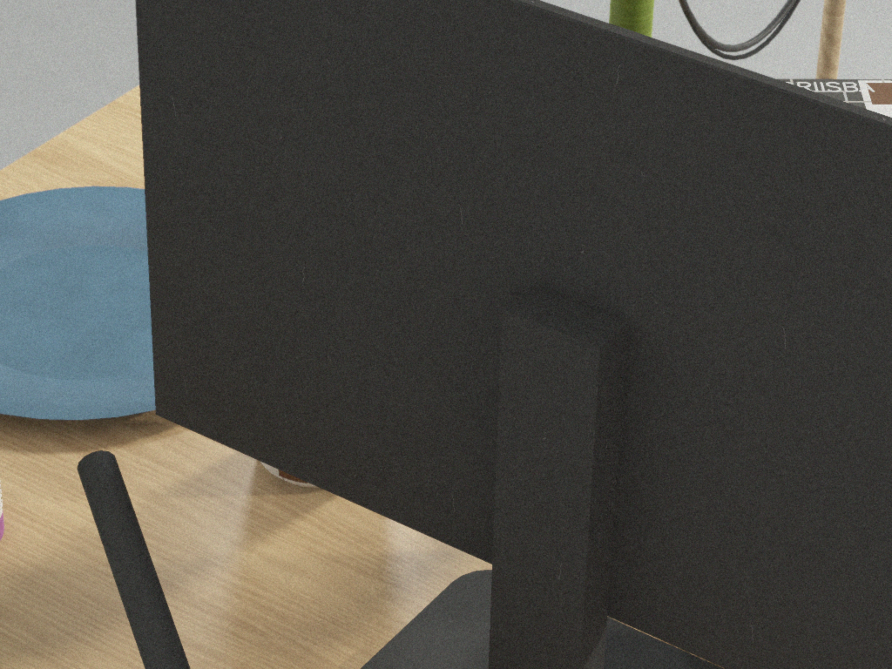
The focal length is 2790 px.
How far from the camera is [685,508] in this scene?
136.3 cm

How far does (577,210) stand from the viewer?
1.310m

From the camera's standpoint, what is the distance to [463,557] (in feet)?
5.307

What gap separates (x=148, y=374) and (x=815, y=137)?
0.649 meters

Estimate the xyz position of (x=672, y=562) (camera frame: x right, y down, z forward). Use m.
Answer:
(0.113, 0.113, 1.385)

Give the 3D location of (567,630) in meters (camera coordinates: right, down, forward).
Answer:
(0.062, 0.150, 1.414)

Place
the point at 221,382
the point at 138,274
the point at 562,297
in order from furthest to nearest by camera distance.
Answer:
1. the point at 138,274
2. the point at 221,382
3. the point at 562,297

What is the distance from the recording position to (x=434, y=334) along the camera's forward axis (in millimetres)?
1405

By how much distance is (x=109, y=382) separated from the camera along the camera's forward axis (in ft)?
5.706

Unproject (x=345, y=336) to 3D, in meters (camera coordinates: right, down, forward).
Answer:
(-0.052, 0.001, 1.444)

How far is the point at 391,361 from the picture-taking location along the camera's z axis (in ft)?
4.701

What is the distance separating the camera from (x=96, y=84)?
349.6cm

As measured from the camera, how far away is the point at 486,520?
144.9cm

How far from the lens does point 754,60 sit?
3579 mm

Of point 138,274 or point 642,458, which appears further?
point 138,274

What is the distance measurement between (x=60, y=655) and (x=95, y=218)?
0.432 meters

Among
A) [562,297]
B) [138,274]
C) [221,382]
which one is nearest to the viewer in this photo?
[562,297]

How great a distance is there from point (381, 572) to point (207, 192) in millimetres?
275

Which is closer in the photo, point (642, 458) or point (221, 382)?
point (642, 458)

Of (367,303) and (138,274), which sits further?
(138,274)

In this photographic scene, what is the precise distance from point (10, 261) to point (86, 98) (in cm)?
163.9

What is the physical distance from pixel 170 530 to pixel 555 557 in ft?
1.057

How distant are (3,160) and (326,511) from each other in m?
1.781
